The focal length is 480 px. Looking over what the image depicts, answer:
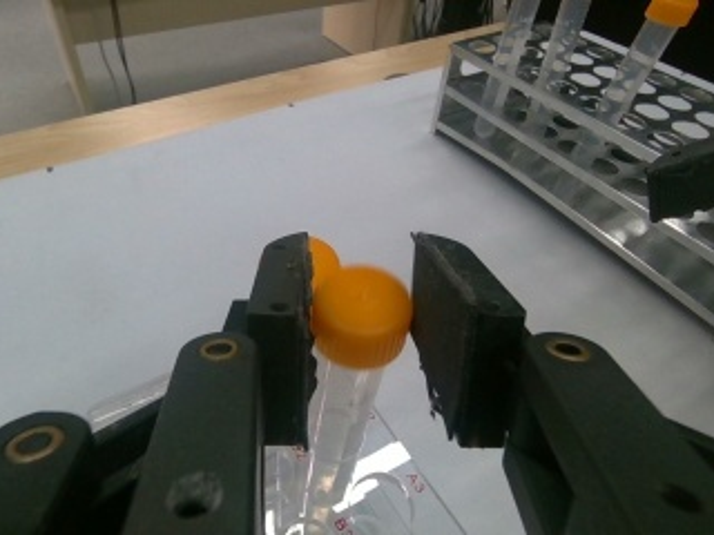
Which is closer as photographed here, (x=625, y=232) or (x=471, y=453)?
(x=471, y=453)

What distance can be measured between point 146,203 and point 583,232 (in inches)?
11.38

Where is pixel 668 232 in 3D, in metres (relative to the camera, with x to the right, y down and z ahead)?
(0.166, -0.019, 0.274)

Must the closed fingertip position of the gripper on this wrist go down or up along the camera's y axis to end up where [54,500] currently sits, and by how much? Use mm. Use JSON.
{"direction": "down", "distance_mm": 17}

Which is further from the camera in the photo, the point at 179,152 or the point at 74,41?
the point at 74,41

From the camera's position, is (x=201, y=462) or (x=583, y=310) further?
(x=583, y=310)

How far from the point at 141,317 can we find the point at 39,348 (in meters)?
0.051

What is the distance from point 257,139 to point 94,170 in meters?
0.123

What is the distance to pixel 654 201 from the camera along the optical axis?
0.179 meters

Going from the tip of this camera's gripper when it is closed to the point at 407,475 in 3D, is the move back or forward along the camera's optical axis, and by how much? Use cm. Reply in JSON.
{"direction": "forward", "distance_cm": 2.3}

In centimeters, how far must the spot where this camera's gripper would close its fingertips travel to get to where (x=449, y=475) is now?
13.2

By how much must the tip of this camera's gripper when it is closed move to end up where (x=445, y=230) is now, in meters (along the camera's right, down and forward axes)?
(0.056, -0.030, 0.206)

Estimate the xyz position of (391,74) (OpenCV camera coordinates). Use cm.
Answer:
(3.6, -20.6, 52.0)

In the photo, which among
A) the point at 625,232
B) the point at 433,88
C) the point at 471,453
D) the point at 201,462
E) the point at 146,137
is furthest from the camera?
the point at 433,88

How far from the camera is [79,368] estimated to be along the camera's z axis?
0.221m

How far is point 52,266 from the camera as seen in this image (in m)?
0.263

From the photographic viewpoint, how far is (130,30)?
4.274 feet

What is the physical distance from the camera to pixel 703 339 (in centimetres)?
27.7

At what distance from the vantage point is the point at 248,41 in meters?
2.170

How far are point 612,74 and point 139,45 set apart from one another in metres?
2.245

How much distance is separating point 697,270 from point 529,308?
0.094 meters

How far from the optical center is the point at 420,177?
35.9 cm

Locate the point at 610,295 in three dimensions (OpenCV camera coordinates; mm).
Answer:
(145, 16, 293)

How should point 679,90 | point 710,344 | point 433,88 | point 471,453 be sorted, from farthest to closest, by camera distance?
point 433,88, point 679,90, point 710,344, point 471,453

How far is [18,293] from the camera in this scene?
248 millimetres

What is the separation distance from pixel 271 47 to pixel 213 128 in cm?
197.7

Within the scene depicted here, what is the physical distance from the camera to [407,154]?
14.88 inches
